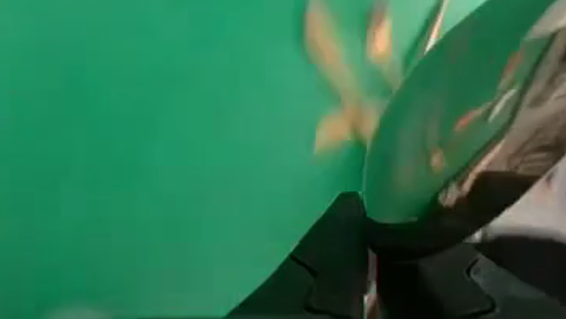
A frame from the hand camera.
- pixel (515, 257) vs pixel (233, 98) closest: pixel (233, 98)
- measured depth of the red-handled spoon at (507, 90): 7.5 centimetres
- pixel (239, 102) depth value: 32.9 centimetres
